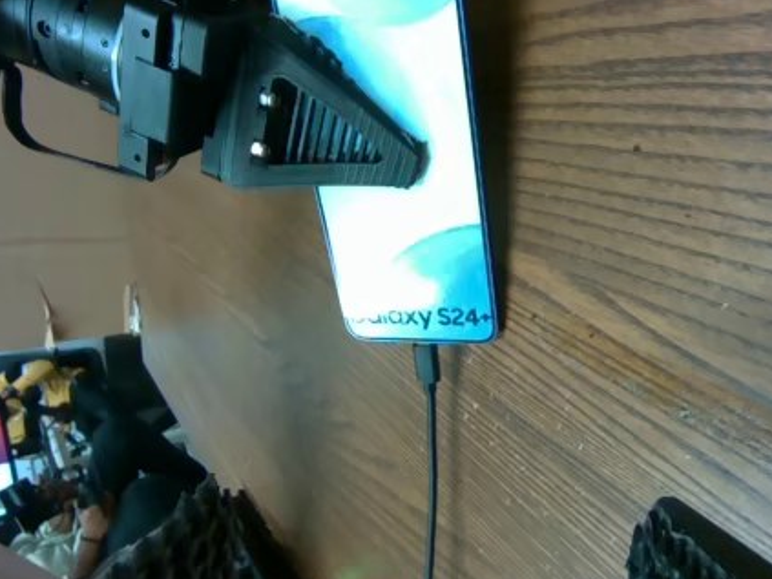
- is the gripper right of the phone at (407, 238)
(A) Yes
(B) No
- (A) Yes
